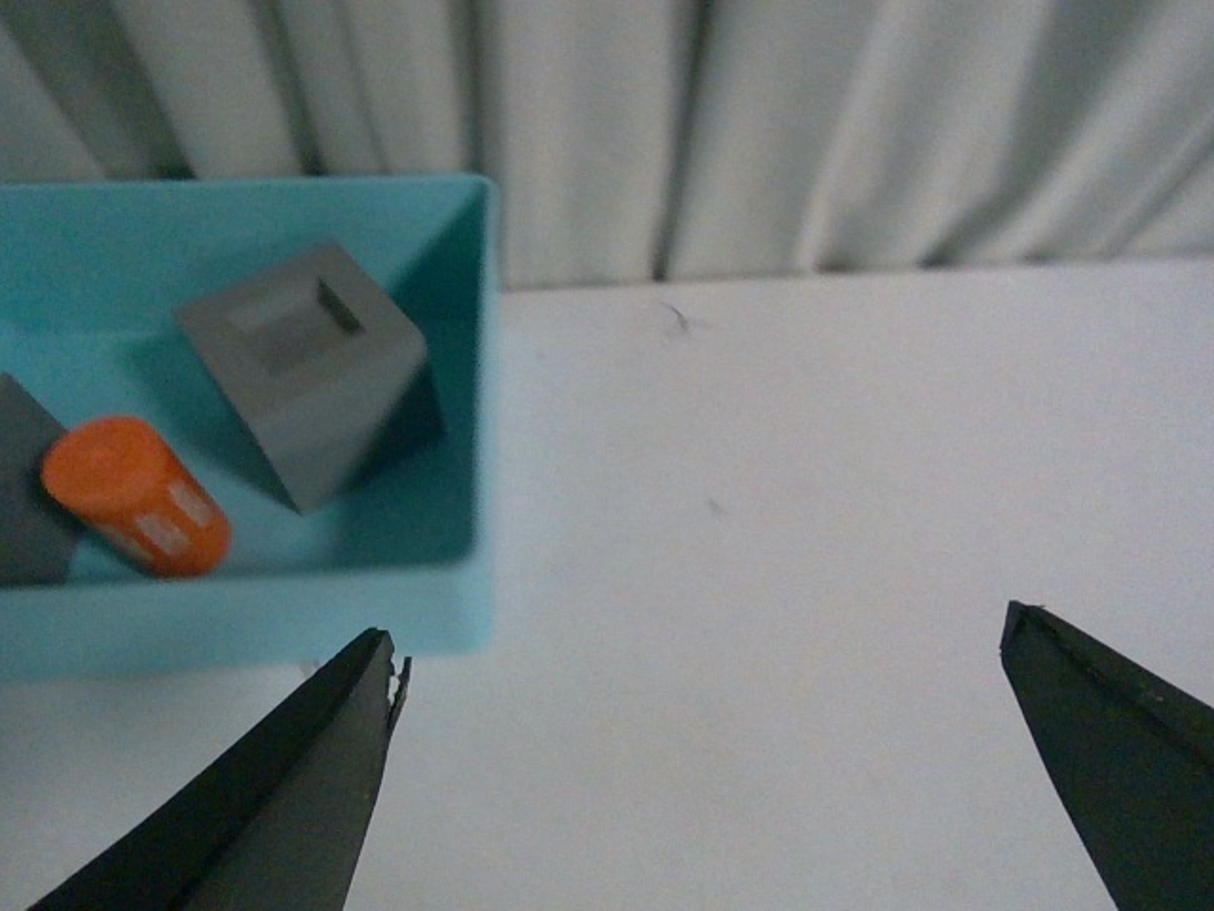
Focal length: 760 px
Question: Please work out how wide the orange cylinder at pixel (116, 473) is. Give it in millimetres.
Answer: About 46mm.

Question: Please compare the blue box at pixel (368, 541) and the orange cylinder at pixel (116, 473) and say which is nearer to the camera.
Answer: The orange cylinder.

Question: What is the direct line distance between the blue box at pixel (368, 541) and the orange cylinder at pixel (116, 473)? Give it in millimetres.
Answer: About 117mm.

